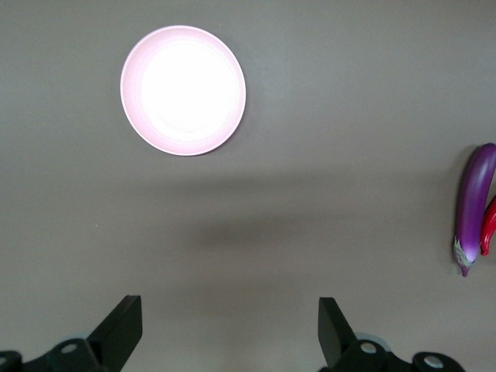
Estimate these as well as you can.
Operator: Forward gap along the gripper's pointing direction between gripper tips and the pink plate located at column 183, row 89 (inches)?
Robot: 13.4 in
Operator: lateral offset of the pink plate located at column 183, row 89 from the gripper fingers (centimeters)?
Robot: left by 9.9 cm
